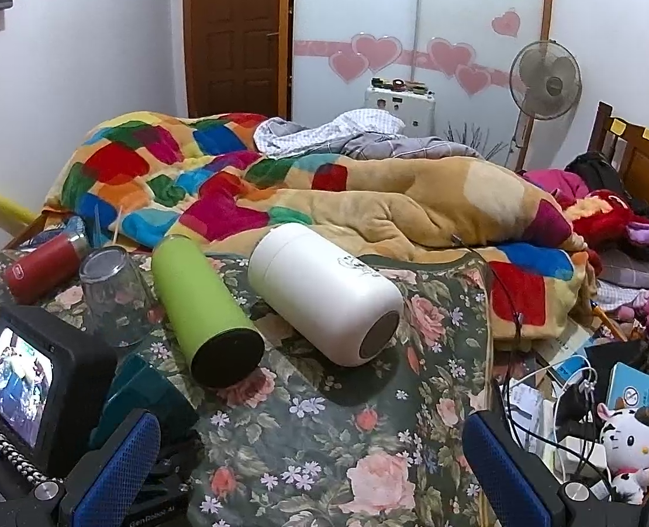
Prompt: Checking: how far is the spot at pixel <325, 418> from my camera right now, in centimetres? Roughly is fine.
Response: 27 cm

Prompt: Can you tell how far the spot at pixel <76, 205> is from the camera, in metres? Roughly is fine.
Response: 0.70 m

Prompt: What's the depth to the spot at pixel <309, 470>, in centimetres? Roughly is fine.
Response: 23 cm

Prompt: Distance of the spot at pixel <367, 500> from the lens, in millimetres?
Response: 214 mm

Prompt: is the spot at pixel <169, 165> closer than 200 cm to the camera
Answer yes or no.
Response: yes

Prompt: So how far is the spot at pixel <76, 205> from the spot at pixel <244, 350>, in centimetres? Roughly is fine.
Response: 70 cm

